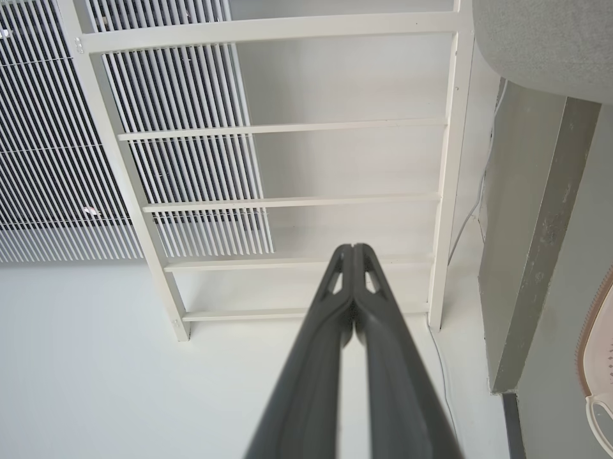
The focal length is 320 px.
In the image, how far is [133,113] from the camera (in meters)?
0.827

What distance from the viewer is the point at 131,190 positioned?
0.874 metres

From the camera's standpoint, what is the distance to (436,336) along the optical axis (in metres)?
0.964

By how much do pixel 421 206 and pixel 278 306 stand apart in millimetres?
589

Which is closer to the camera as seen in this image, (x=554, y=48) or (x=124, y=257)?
(x=554, y=48)

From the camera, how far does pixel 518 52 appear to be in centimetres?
27.8

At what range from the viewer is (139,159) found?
881 millimetres

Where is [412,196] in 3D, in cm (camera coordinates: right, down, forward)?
(28.0, -8.7, 79.5)

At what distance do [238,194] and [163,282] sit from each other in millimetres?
368

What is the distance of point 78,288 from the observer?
3.995ft

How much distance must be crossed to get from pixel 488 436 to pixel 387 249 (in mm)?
651

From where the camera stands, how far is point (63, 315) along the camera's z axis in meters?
1.188

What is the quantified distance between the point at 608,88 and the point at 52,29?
116.2 centimetres

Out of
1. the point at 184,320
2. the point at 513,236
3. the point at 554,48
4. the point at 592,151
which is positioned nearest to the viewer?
the point at 554,48

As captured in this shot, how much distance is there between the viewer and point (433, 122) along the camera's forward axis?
70.4 centimetres

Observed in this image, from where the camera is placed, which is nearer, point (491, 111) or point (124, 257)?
point (491, 111)

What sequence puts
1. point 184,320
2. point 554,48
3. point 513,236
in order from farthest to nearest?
point 184,320, point 513,236, point 554,48

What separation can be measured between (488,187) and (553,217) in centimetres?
30.0

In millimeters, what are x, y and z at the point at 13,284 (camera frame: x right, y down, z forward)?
(-1097, 205, 1261)

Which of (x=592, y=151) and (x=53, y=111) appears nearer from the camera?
(x=592, y=151)

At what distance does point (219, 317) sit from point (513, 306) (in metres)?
0.879

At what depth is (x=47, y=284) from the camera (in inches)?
48.79

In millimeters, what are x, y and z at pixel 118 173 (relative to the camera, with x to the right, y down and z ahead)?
(-479, -144, 856)
